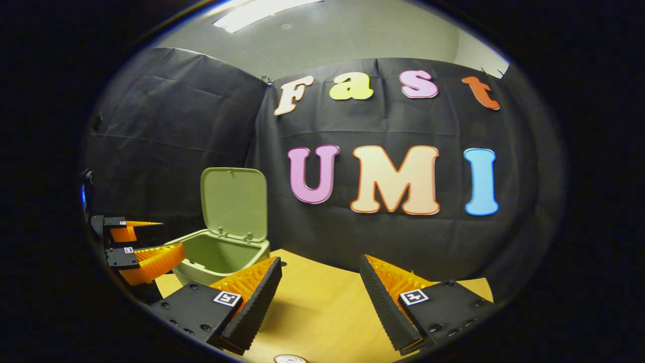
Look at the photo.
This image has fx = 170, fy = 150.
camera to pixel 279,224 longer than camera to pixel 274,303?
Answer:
yes
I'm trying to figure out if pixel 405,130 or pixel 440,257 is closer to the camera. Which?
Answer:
Closer: pixel 440,257
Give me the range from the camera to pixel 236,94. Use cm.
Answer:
I'd estimate 88.7 cm.
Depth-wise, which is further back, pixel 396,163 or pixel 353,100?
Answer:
Pixel 353,100 is further.
